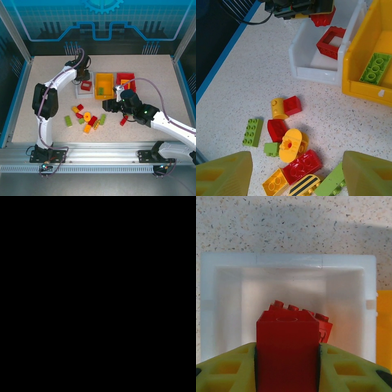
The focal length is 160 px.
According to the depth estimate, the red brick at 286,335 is 8.0 cm from the camera.
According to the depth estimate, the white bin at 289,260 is 10.6 cm from the camera.
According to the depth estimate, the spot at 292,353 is 8.0 cm from the camera.
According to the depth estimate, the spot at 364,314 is 11.3 cm from the camera.
